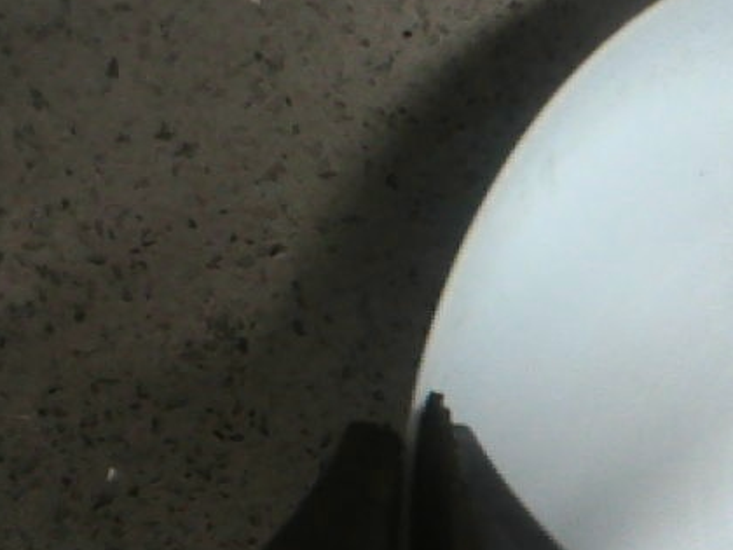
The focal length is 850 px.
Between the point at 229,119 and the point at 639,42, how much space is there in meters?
0.076

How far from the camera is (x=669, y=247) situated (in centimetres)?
16.8

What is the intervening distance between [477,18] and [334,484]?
0.104 metres

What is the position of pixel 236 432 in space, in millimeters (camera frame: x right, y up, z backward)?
(-23, -27, -150)

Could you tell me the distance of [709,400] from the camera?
0.171 m

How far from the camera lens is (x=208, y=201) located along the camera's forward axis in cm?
15.3

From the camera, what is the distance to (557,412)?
160 millimetres

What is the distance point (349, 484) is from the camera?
0.336 feet

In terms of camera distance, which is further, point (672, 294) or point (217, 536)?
point (672, 294)

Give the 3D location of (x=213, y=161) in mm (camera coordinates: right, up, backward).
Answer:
(-27, 20, -154)

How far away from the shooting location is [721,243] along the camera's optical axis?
17.2 centimetres

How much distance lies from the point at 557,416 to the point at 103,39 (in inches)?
4.16

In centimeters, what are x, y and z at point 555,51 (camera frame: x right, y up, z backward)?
(3.8, 4.5, -17.2)

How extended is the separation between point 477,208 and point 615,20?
51 mm

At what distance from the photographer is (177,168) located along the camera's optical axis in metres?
0.152

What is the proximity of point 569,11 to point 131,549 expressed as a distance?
0.131 meters

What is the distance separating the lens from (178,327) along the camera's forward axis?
5.90 inches

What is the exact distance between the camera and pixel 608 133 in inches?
6.29

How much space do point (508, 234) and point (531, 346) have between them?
0.021 m

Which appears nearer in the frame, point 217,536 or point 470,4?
point 217,536
